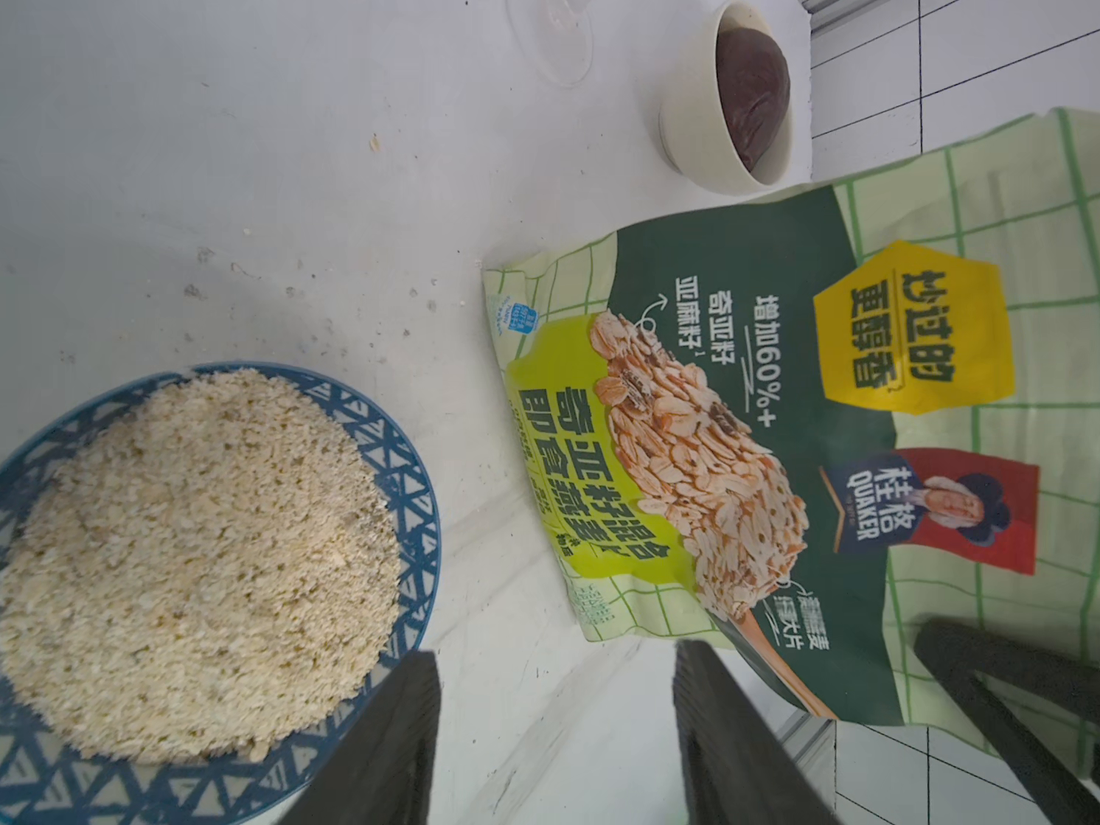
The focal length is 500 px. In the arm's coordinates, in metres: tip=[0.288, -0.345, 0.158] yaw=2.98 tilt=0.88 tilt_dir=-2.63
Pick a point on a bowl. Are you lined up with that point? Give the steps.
Bowl: at (14, 774)
Going straight down, the gripper lands at: (345, 560)
Gap right in the image: about -0.073 m
Gap up in the image: about -0.030 m
Image right, in the arm's axes = (cos(yaw), sin(yaw)) = (cos(2.98), sin(2.98)) = (-0.987, 0.161)
Image up, in the arm's axes = (-sin(yaw), cos(yaw)) = (-0.161, -0.987)
Move = gap right * image right + gap up * image up = -0.073 * (-0.987, 0.161) + (-0.030) * (-0.161, -0.987) = (0.077, 0.018) m
Goal = tip + move = (0.288, -0.345) + (0.077, 0.018) = (0.365, -0.327) m
Distance to move = sqrt(0.077^2 + 0.018^2) = 0.079 m
Lined up (within 0.02 m)? 0.079 >= 0.02, so no
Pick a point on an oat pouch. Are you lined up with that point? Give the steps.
Oat pouch: at (820, 384)
Going straight down, the gripper lands at: (345, 560)
Gap right in the image: about 0.098 m
Gap up in the image: about 0.050 m
Image right, in the arm's axes = (cos(yaw), sin(yaw)) = (cos(2.98), sin(2.98)) = (-0.987, 0.161)
Image up, in the arm's axes = (-sin(yaw), cos(yaw)) = (-0.161, -0.987)
Move = gap right * image right + gap up * image up = 0.098 * (-0.987, 0.161) + 0.050 * (-0.161, -0.987) = (-0.105, -0.034) m
Goal = tip + move = (0.288, -0.345) + (-0.105, -0.034) = (0.183, -0.379) m
Distance to move = sqrt((-0.105)^2 + (-0.034)^2) = 0.110 m
Lined up (within 0.02 m)? 0.110 >= 0.02, so no
